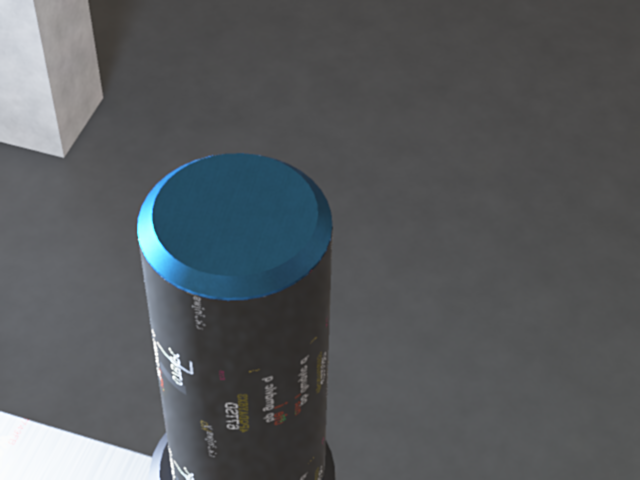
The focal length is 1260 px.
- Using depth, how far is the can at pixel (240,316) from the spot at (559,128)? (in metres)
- Approx. 1.75 meters.
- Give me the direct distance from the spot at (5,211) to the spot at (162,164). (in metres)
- Approx. 0.25 meters.
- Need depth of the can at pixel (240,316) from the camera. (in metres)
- Approx. 0.33 meters.
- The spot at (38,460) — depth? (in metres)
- Approx. 0.75 meters.
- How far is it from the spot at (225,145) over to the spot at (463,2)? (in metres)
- Approx. 0.54 meters.
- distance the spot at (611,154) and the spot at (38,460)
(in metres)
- Approx. 1.41 meters.
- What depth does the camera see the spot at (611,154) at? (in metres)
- Approx. 1.98 meters.
